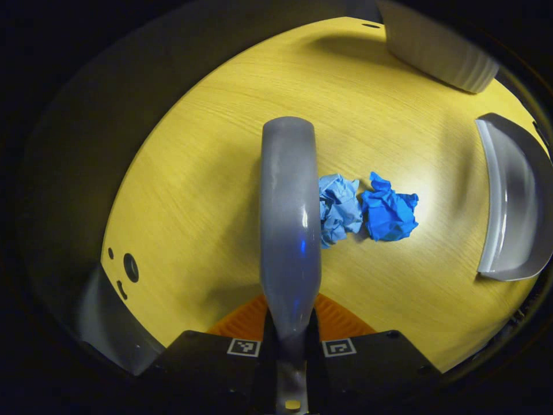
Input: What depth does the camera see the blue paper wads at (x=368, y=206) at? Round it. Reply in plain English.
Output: That's 12 cm.
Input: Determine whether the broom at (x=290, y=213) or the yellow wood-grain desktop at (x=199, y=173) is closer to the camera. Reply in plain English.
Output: Pretty sure it's the broom.
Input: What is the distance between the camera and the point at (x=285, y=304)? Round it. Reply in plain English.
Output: It's roughly 9 cm from the lens.
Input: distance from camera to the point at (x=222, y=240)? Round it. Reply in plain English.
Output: Roughly 16 cm.
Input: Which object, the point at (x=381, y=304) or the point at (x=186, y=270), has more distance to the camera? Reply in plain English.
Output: That would be the point at (x=186, y=270).
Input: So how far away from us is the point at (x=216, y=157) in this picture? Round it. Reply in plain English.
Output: The point at (x=216, y=157) sits about 18 cm away.
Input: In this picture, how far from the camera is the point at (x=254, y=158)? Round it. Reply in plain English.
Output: 17 cm, roughly.
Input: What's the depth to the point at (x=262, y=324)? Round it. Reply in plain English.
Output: About 9 cm.
